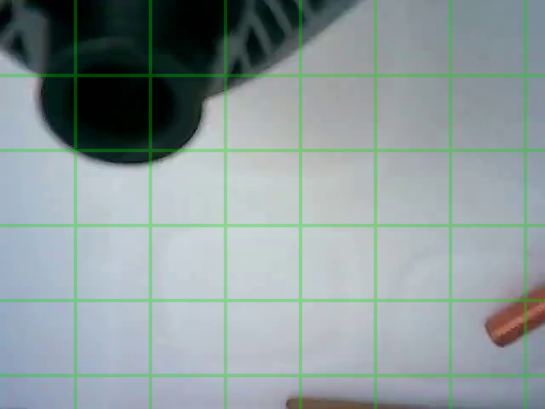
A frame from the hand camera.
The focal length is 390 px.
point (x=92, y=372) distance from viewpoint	17.2 cm.
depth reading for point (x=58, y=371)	17.0 cm.
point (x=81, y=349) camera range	17.3 cm.
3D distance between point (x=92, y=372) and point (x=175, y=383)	3.7 cm.
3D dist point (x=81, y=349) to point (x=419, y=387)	15.0 cm.
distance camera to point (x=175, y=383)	17.2 cm.
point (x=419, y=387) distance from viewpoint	17.0 cm.
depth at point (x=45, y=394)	16.7 cm.
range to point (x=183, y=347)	17.4 cm.
